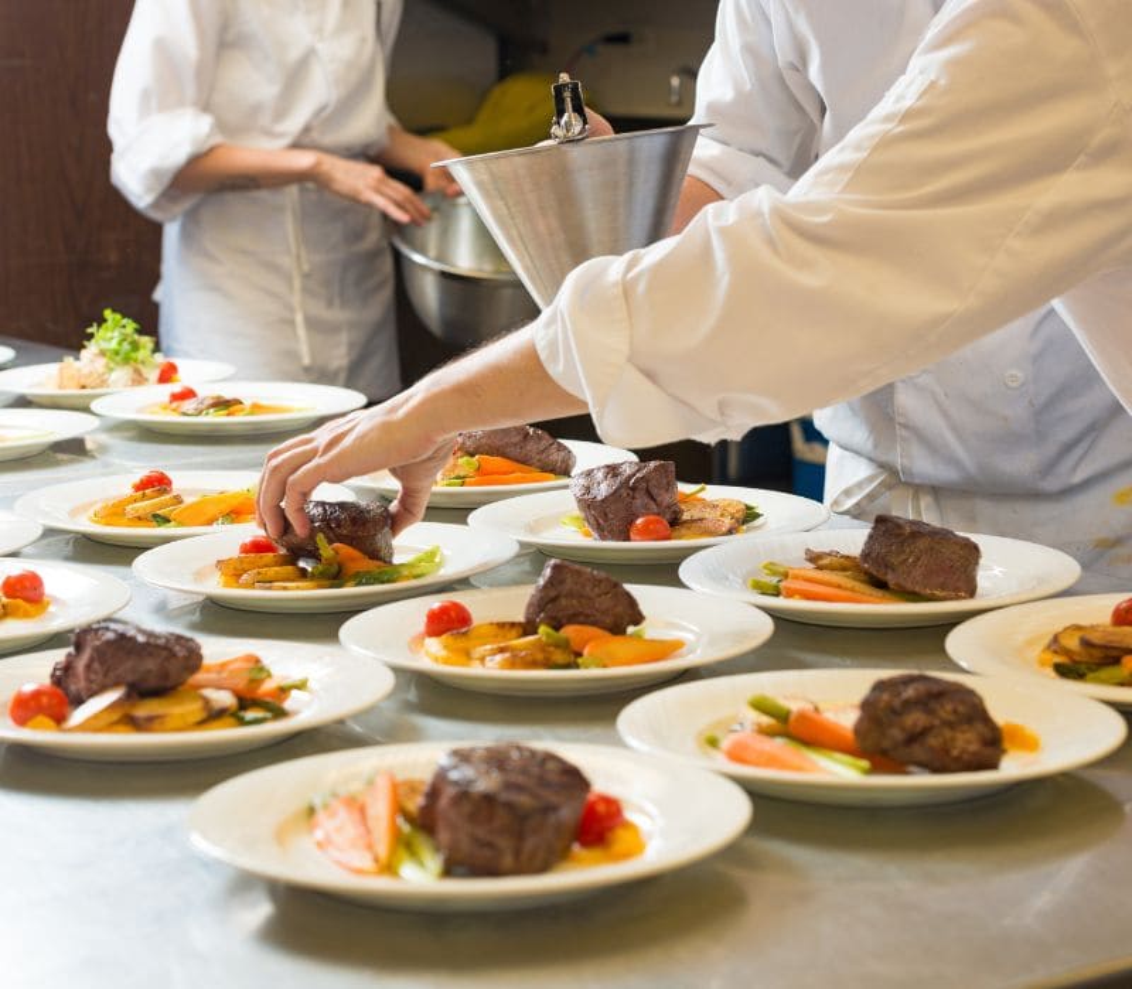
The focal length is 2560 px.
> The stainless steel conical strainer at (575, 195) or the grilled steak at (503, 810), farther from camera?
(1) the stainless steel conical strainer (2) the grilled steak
(1)
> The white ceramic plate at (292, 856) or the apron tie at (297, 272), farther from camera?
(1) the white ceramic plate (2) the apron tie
(2)
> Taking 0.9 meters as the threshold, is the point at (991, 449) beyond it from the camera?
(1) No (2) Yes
(2)
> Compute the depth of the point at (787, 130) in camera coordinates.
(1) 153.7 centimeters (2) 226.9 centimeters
(2)
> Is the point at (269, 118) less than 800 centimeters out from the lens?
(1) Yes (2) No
(1)
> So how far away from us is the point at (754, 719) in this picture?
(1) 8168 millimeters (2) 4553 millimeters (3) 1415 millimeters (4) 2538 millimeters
(3)
